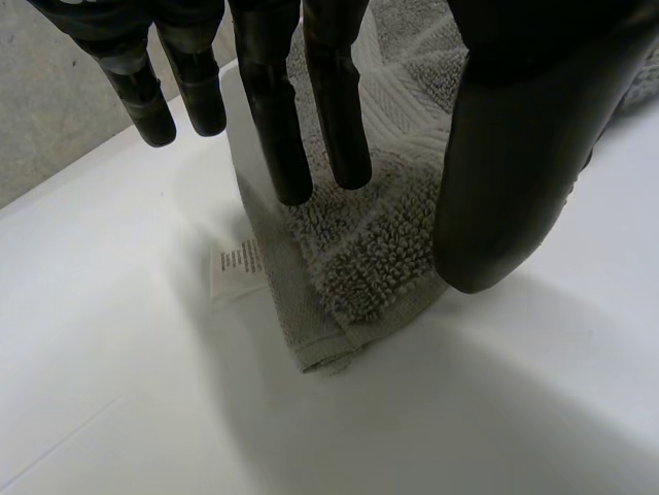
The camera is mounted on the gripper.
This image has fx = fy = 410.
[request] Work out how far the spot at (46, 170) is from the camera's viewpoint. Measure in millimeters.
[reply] approx. 559mm
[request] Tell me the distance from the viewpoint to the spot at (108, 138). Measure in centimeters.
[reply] approx. 58.6cm
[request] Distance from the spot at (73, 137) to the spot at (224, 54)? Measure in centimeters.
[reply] approx. 25.6cm
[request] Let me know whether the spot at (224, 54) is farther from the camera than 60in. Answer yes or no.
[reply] no
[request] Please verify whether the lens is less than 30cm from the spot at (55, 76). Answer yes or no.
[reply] no
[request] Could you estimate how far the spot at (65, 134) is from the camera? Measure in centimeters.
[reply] approx. 55.8cm
